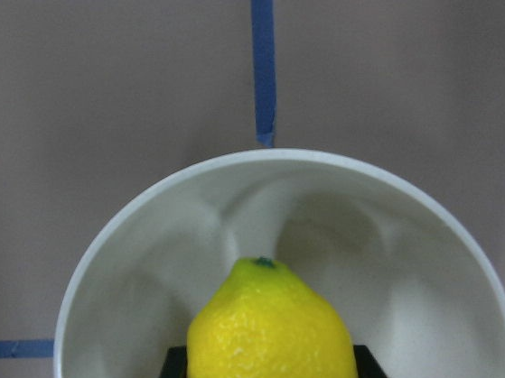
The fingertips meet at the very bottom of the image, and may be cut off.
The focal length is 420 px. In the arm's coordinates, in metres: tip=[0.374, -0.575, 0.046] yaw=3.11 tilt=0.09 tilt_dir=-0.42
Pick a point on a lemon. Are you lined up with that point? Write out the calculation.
Lemon: at (273, 364)
Going straight down, the gripper lands at: (266, 367)
Gap right in the image ≈ 0.002 m
Gap up in the image ≈ 0.016 m
Image right, in the arm's axes = (cos(yaw), sin(yaw)) = (cos(3.11), sin(3.11)) = (-1.000, 0.032)
Image up, in the arm's axes = (-sin(yaw), cos(yaw)) = (-0.032, -1.000)
Move = gap right × image right + gap up × image up = 0.002 × (-1.000, 0.032) + 0.016 × (-0.032, -1.000) = (-0.003, -0.016) m
Goal = tip + move = (0.374, -0.575) + (-0.003, -0.016) = (0.371, -0.591) m
Distance to move = √((-0.003)² + (-0.016)²) = 0.016 m
Lined up (within 0.02 m)? 0.016 < 0.02, so yes
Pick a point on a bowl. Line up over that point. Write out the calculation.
Bowl: at (416, 290)
Going straight down, the gripper lands at: (266, 367)
Gap right in the image ≈ 0.064 m
Gap up in the image ≈ 0.022 m
Image right, in the arm's axes = (cos(yaw), sin(yaw)) = (cos(3.11), sin(3.11)) = (-1.000, 0.032)
Image up, in the arm's axes = (-sin(yaw), cos(yaw)) = (-0.032, -1.000)
Move = gap right × image right + gap up × image up = 0.064 × (-1.000, 0.032) + 0.022 × (-0.032, -1.000) = (-0.065, -0.020) m
Goal = tip + move = (0.374, -0.575) + (-0.065, -0.020) = (0.309, -0.595) m
Distance to move = √((-0.065)² + (-0.020)²) = 0.068 m
Lined up before moving (within 0.02 m)? 0.068 ≥ 0.02, so no
